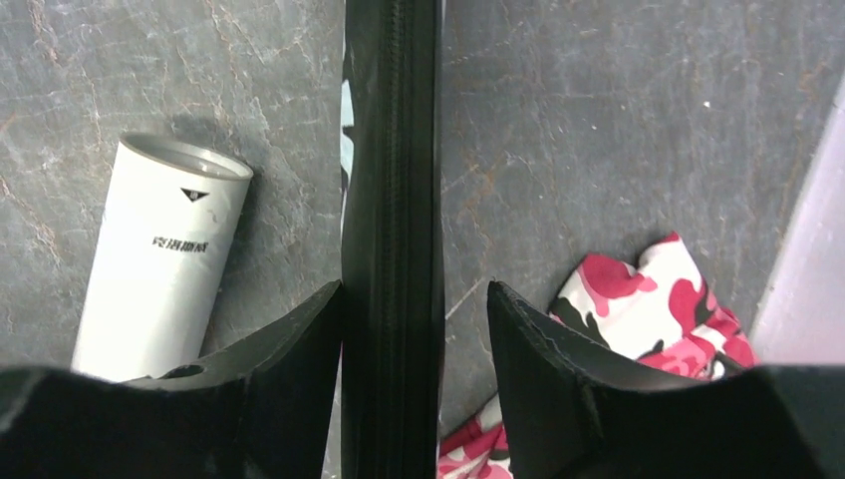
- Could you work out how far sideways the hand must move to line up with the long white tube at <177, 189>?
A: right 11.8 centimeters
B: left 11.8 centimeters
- B
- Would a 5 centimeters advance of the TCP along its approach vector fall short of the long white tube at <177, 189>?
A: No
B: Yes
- B
